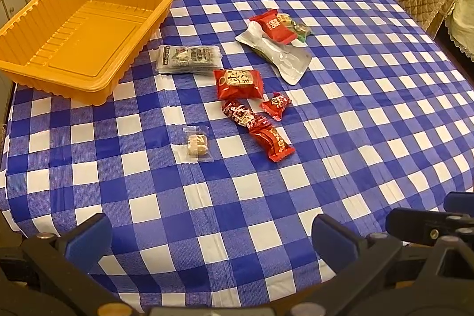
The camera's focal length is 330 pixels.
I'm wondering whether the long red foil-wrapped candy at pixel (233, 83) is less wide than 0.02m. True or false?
false
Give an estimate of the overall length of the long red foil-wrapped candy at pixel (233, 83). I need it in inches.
It comes to about 2in.
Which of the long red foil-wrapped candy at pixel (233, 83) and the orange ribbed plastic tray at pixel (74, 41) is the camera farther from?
The orange ribbed plastic tray is deeper.
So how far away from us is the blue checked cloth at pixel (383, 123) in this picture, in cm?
It's roughly 41cm from the lens.
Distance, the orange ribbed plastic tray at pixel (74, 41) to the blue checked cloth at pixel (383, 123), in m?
Around 0.47m.
